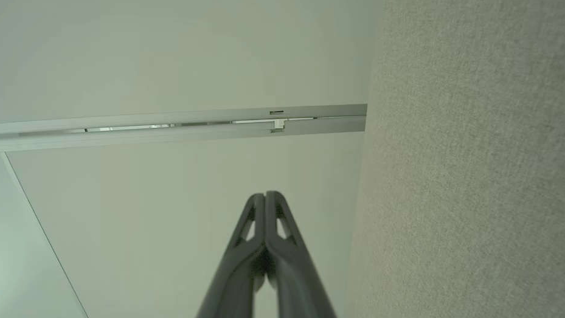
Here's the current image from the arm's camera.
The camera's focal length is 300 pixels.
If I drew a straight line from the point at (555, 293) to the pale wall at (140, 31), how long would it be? 584 mm
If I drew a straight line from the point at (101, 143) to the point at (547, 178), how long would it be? 650 mm
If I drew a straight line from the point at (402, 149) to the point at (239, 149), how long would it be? 375 mm
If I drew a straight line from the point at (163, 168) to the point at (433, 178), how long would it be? 513 mm
